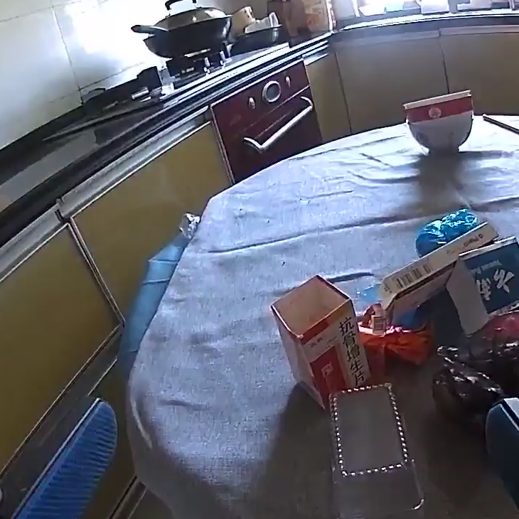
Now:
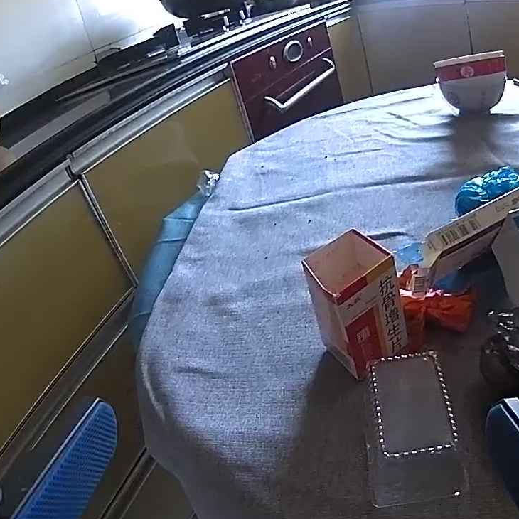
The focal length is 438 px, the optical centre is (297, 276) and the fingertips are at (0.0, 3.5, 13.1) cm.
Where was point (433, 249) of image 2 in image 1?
[389, 292]
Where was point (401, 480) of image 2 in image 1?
[362, 497]
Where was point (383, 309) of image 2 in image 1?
[344, 347]
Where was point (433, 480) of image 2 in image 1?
[390, 497]
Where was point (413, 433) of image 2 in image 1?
[370, 455]
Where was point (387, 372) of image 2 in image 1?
[348, 403]
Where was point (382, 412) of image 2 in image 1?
[342, 437]
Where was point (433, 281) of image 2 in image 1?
[392, 320]
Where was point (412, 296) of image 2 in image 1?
[372, 334]
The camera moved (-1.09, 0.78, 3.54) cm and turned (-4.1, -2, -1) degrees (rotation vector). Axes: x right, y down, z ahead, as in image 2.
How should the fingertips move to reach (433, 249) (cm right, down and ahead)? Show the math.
Match in image 1: (389, 292)
Lens distortion: too large to triangulate
Depth by eye ≈ 27.1 cm
Right of the camera ≈ 8.7 cm
Down from the camera ≈ -1.7 cm
Offset = (right, down, depth) - fingertips = (8.7, -1.7, 27.1) - (0.0, 3.5, 13.1) = (8.7, -5.2, 14.0) cm
Is that point where the fingertips would close? no
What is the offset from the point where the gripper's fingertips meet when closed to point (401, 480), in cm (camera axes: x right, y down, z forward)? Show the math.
Match in image 1: (362, 497)
Lens distortion: too large to triangulate
Depth by eye ≈ 20.2 cm
Right of the camera ≈ 5.3 cm
Down from the camera ≈ 10.4 cm
Offset = (right, down, depth) - fingertips = (5.3, 10.4, 20.2) - (0.0, 3.5, 13.1) = (5.3, 6.9, 7.1) cm
Is that point where the fingertips would close? no
